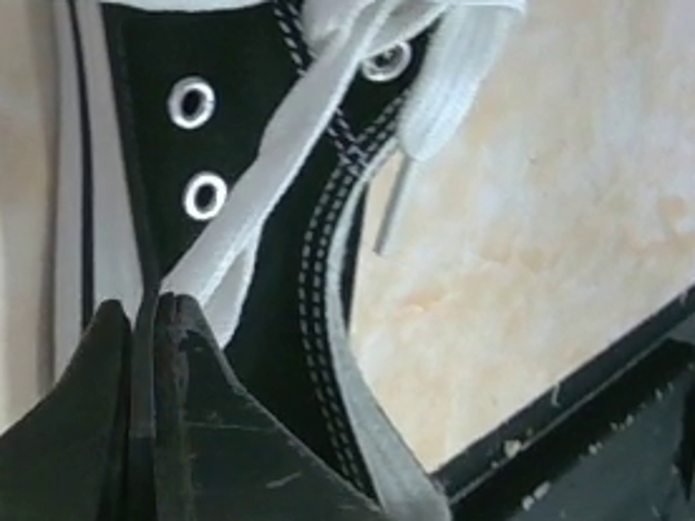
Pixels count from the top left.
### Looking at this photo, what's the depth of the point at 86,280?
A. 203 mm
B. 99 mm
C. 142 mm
A. 203 mm

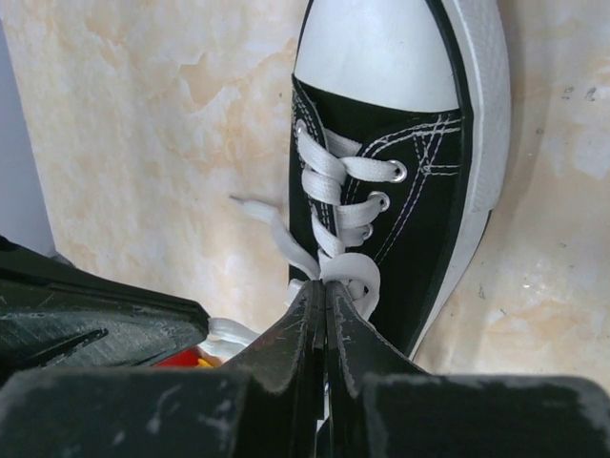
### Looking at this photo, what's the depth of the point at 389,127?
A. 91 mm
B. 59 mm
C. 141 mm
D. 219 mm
C. 141 mm

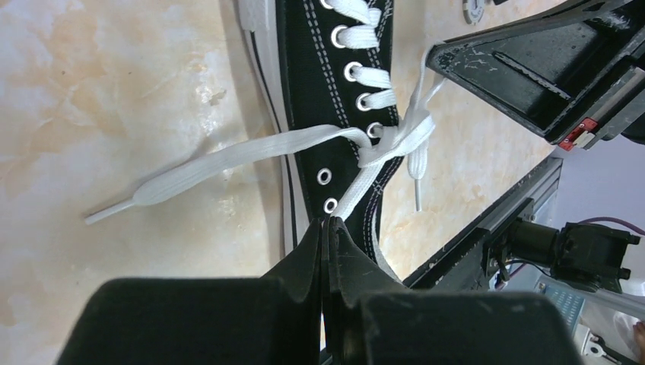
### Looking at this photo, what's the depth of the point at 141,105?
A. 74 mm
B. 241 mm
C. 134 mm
C. 134 mm

